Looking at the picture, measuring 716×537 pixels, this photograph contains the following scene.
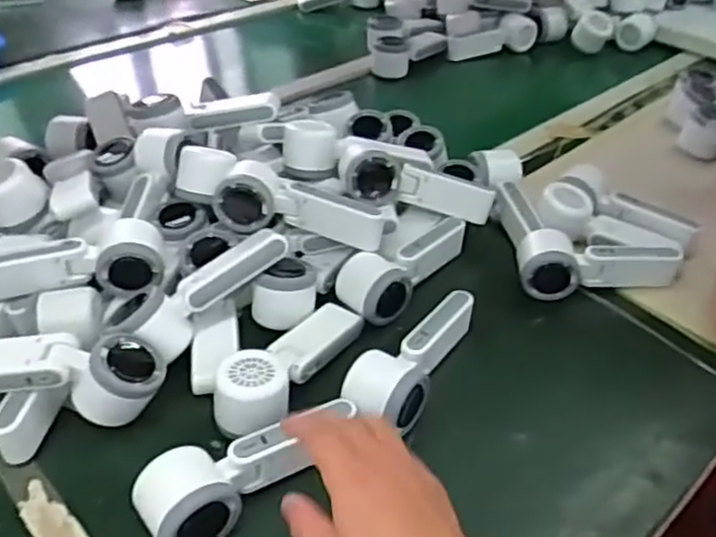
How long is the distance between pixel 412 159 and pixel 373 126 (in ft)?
0.295

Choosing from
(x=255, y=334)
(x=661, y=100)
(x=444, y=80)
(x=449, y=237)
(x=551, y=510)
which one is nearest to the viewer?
(x=551, y=510)

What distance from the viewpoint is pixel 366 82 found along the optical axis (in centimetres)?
115.3

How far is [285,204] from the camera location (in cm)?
68.2

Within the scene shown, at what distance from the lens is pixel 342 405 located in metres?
0.546

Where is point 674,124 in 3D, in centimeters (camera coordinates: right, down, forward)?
(44.0, -20.0, 94.7)

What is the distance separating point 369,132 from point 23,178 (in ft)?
1.211

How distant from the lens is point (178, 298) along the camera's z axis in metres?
0.616

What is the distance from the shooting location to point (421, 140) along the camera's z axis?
84.9cm

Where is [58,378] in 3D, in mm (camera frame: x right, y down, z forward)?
(-224, 83, 539)

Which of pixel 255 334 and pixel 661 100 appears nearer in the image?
pixel 255 334

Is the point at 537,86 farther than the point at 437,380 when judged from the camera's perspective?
Yes

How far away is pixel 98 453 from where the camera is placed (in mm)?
562

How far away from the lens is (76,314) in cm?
60.9

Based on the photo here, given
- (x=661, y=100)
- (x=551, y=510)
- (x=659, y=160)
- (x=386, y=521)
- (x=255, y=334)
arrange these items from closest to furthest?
(x=386, y=521) < (x=551, y=510) < (x=255, y=334) < (x=659, y=160) < (x=661, y=100)

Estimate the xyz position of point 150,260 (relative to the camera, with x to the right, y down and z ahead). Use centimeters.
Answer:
(-18.7, -0.8, 64.2)

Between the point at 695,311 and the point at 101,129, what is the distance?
69.7 centimetres

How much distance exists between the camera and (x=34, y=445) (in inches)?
21.79

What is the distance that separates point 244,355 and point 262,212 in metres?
0.157

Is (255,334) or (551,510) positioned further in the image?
(255,334)

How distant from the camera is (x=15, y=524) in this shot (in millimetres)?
510

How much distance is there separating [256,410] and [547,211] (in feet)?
1.296

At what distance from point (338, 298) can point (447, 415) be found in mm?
151
